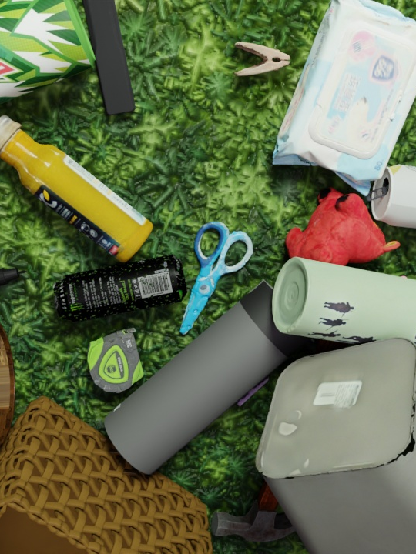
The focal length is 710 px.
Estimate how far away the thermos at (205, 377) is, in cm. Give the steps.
Edges: (115, 449), (272, 317)
Actual size parallel to the image plane ≈ 22.6 cm
Size in pixels = √((272 - 115)² + (449 - 317)²) = 205 px
Distance = focal length × actual size / size in pixels = 710 × 22.6 / 205 = 78.3 cm
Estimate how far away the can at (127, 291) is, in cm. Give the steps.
Edges: (53, 301), (184, 275)
Actual size parallel to the image plane ≈ 14.2 cm
Size in pixels = √((184 - 53)² + (301 - 275)²) = 134 px
Distance = focal length × actual size / size in pixels = 710 × 14.2 / 134 = 75.2 cm
